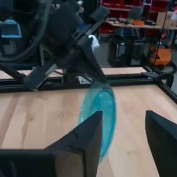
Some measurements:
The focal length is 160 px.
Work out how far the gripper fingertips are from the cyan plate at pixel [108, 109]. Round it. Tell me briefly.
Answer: The straight-line distance between the gripper tips and the cyan plate at pixel [108, 109] is 0.17m.
